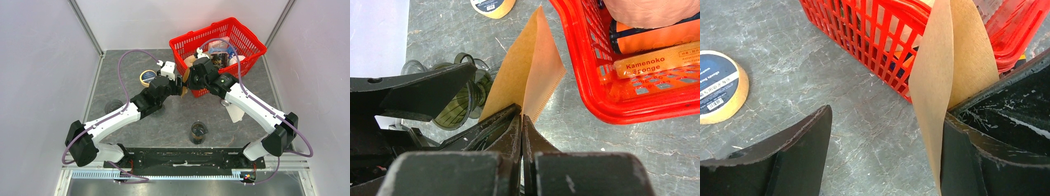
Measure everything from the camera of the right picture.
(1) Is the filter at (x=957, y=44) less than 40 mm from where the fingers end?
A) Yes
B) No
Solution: B)
